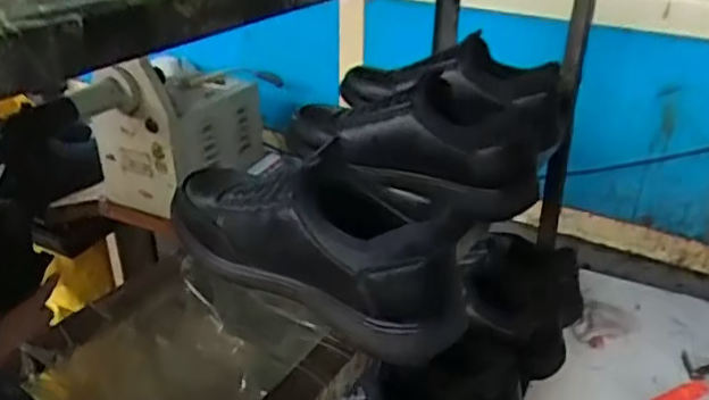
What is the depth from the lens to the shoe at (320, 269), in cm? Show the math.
Edge pixels: (185, 180), (467, 327)
Physical size parallel to the image plane ≈ 23.6 cm
Size in the image = √((467 - 185)² + (327 - 180)²) = 318 px
Focal length ≈ 660 px
Distance = focal length × physical size / size in the image = 660 × 23.6 / 318 = 49.0 cm
